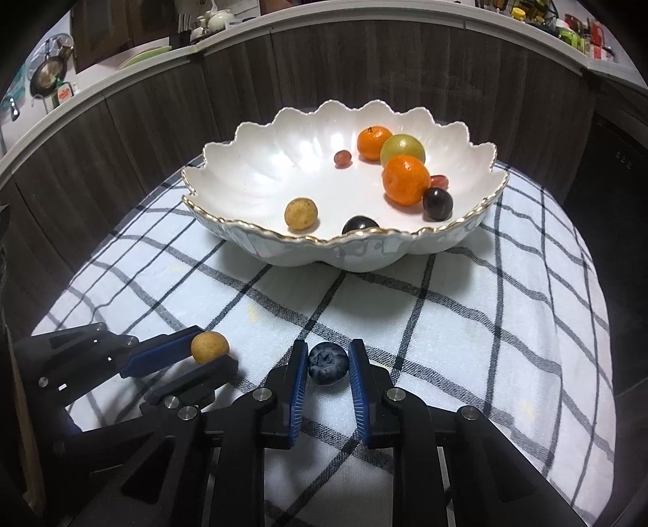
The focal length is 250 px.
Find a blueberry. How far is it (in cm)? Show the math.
Pixel: (329, 363)
Edge pixels: (328, 341), (328, 385)
Apparent span = 385 - 341 = 44 px
True span ≈ 2.2 cm
Depth = focal length × true span / apparent span = 250 × 2.2 / 44 = 12.5 cm
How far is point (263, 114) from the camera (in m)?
0.784
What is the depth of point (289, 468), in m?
0.101
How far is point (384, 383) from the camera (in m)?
0.087
